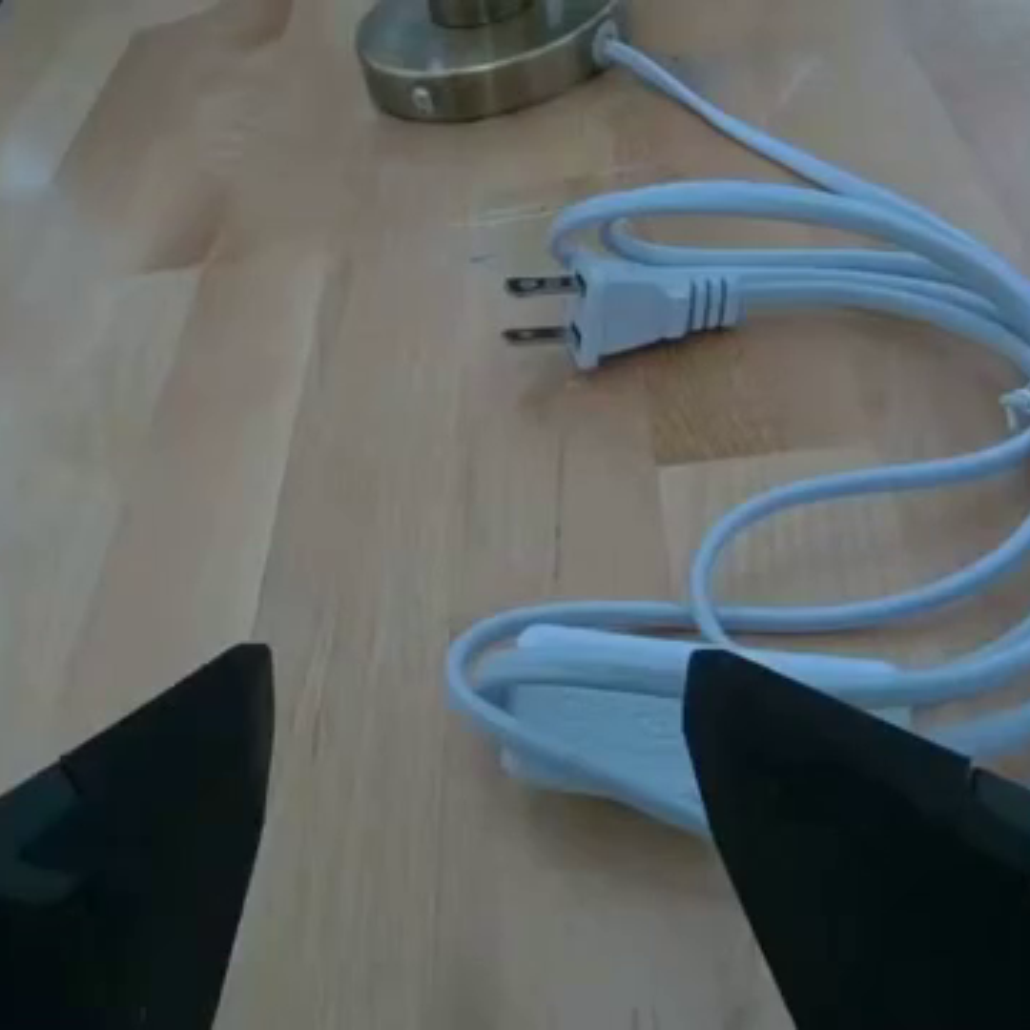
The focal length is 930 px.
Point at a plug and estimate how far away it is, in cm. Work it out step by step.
Position in the image: (645, 304)
Opposite edges: (505, 336), (725, 274)
Size in pixels = sqrt((725 - 505)^2 + (336 - 274)^2) = 229 px
Real size: about 5.4 cm
Distance = focal length * real size / size in pixels = 930 * 5.4 / 229 = 21.9 cm
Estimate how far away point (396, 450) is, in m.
0.225
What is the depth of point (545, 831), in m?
0.159
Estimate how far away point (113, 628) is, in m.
0.214
